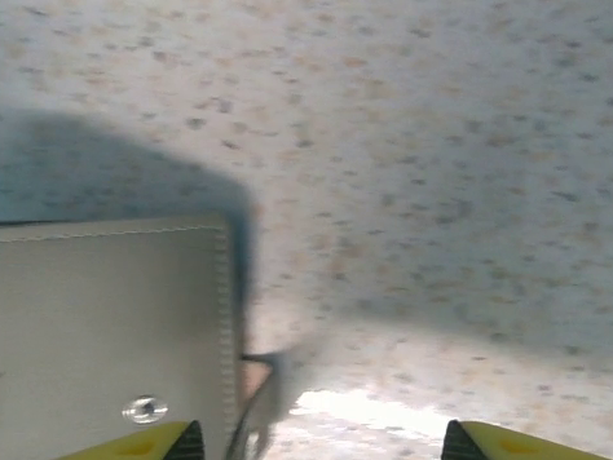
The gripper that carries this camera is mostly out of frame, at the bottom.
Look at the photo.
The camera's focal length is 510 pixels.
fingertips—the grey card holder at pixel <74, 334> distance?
6.9 cm
